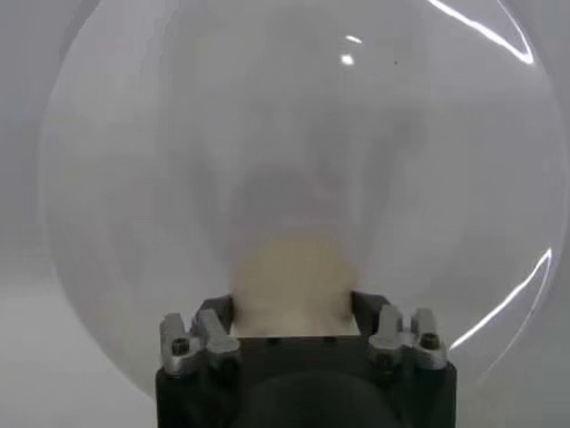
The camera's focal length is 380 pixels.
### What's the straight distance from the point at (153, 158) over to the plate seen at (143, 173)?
1.2 cm

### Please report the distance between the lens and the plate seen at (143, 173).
24.1 cm

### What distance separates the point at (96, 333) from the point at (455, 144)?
25.4 cm

